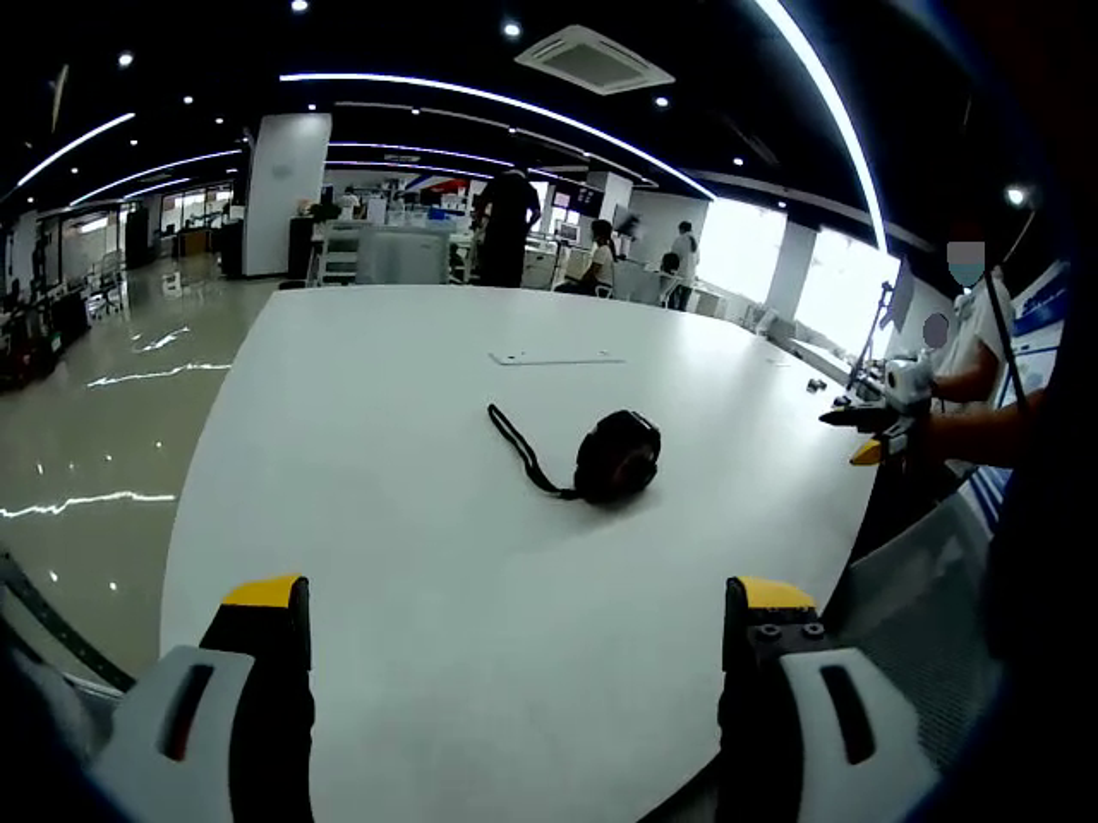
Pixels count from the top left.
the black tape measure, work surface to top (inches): 3
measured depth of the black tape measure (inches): 13
